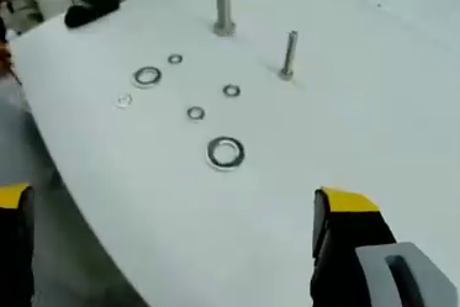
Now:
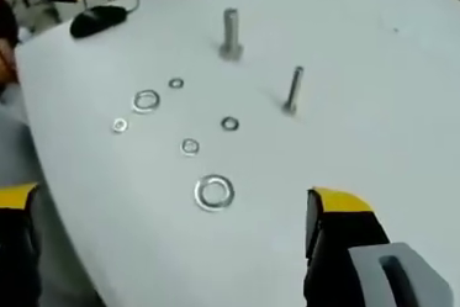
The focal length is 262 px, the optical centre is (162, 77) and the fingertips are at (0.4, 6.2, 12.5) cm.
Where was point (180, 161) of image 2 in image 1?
[186, 127]
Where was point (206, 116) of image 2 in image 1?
[207, 85]
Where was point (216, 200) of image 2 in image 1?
[227, 160]
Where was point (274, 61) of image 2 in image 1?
[266, 34]
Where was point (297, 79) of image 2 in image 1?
[292, 44]
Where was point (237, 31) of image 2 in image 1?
[229, 8]
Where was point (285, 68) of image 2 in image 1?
[279, 37]
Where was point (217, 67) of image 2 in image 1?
[213, 43]
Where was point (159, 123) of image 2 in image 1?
[162, 96]
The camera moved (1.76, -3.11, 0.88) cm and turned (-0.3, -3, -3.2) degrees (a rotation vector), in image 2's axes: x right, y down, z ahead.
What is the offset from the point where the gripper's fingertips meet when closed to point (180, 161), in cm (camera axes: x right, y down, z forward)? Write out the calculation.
Same point in image 1: (186, 127)
Lens distortion: too large to triangulate
Depth ≈ 24.3 cm
Right of the camera ≈ 1.7 cm
Down from the camera ≈ 8.1 cm
Offset = (right, down, depth) − fingertips = (1.7, 8.1, 24.3) − (0.4, 6.2, 12.5) = (1.3, 1.9, 11.8) cm
Would closing now pinch that exact spot? no
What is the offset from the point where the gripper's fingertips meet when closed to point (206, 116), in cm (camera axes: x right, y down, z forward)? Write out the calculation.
Same point in image 1: (207, 85)
Lens distortion: small
Corrected for the turn = (207, 85) rotated by (0.3, 3, 3.2) degrees = (221, 87)
Parallax in y = 87 − 116 = -29 px
Pixels from centre = 87 − 77 = 10 px
Depth = (focal length × move down − pixels from centre × move ahead) ÷ parallax = (262 × (-3.11) − 10 × 0.88) ÷ (-29) = (-814.82 − 8.8) ÷ (-29) = -823.62 ÷ (-29) = 28.4 cm
Right of the camera = (x − centre x) × depth ÷ focal length = (206 − 162) × 28.4 ÷ 262 = 4.8 cm
Down from the camera = (y − centre y) × depth ÷ focal length = (116 − 77) × 28.4 ÷ 262 = 4.2 cm
Offset = (right, down, depth) − fingertips = (4.8, 4.2, 28.4) − (0.4, 6.2, 12.5) = (4.4, -2.0, 15.9) cm
Would closing now pinch that exact spot? no
